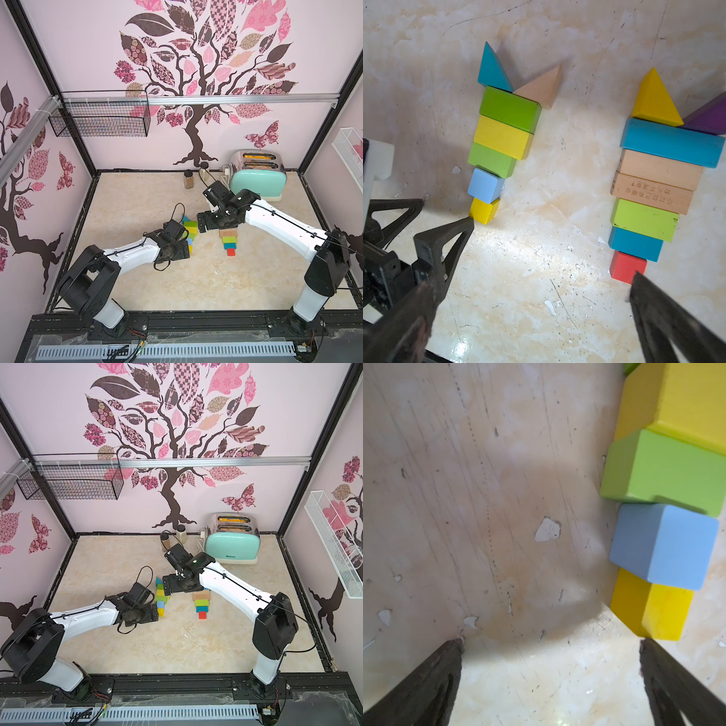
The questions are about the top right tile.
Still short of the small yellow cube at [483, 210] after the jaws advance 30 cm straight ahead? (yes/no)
No
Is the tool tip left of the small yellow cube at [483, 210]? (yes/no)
No
